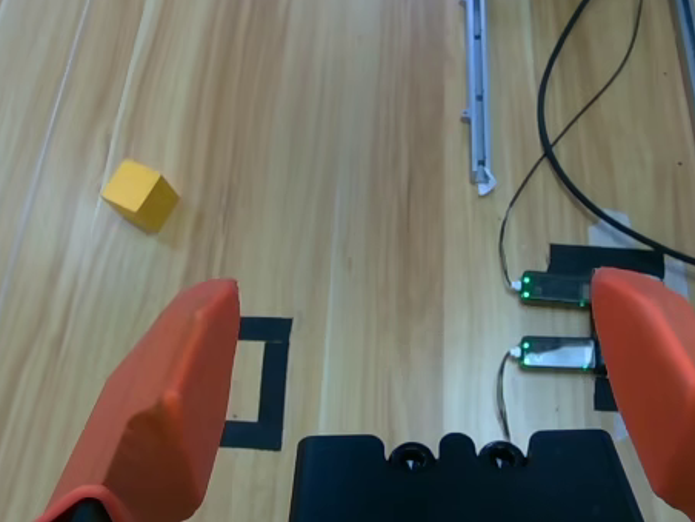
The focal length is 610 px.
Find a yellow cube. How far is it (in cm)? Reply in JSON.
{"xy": [139, 191], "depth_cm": 49.2}
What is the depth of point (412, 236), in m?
0.500
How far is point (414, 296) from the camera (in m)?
0.480
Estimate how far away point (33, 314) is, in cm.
50.5
